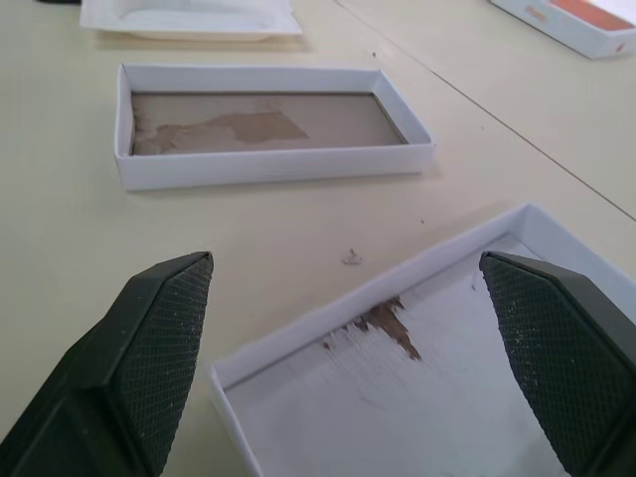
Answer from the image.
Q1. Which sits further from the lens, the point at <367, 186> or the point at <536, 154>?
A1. point at <536, 154>

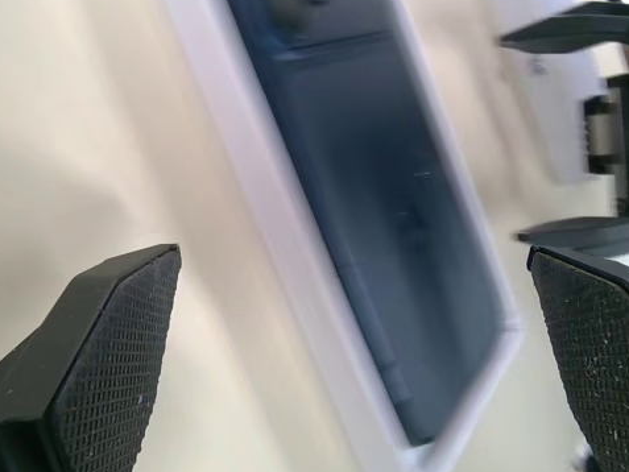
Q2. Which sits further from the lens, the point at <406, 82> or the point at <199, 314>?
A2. point at <406, 82>

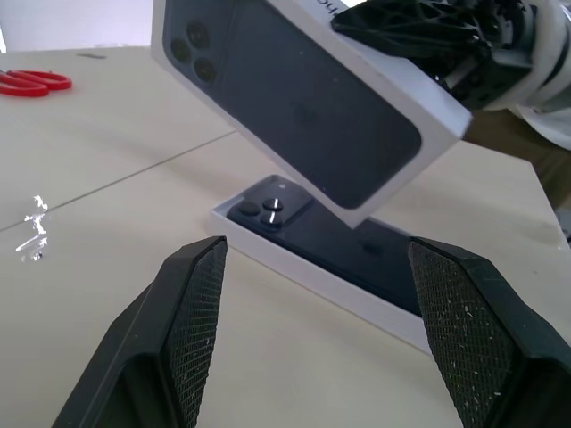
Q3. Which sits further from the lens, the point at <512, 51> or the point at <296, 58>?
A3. point at <512, 51>

